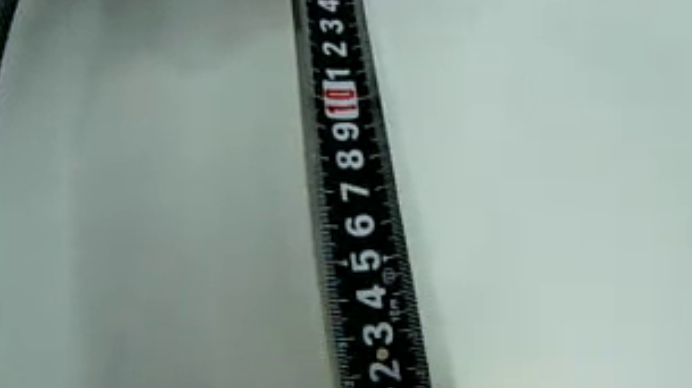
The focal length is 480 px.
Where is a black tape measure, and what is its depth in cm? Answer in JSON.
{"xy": [375, 327], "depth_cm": 11.4}
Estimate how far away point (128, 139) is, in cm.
16.1
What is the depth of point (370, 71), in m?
0.14
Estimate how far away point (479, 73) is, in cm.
16.0
